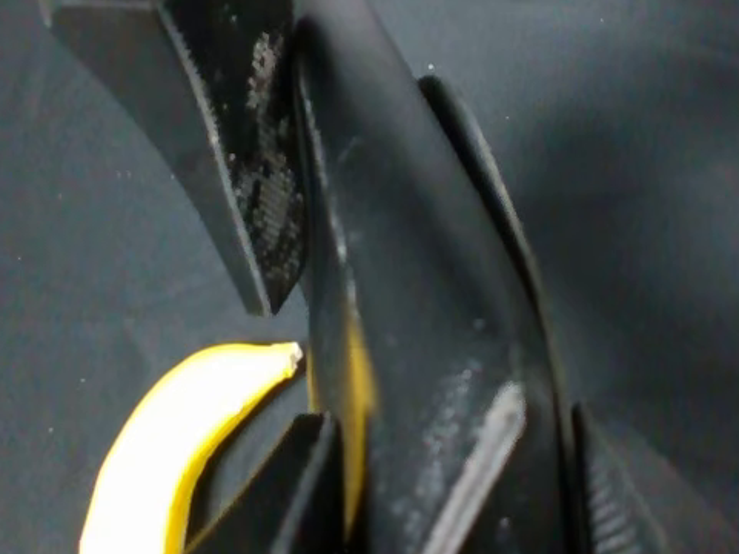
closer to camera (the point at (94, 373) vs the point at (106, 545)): the point at (106, 545)
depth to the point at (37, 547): 36.1 centimetres
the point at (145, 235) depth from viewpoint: 41.6 centimetres
